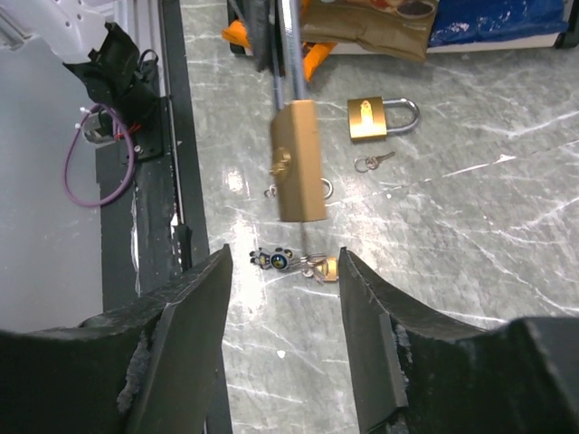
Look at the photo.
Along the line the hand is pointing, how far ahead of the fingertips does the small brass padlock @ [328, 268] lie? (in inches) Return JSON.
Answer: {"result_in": 6.0}
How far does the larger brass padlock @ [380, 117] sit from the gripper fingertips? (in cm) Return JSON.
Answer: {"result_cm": 40.4}
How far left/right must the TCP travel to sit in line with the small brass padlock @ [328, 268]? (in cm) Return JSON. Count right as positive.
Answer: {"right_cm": 4.5}
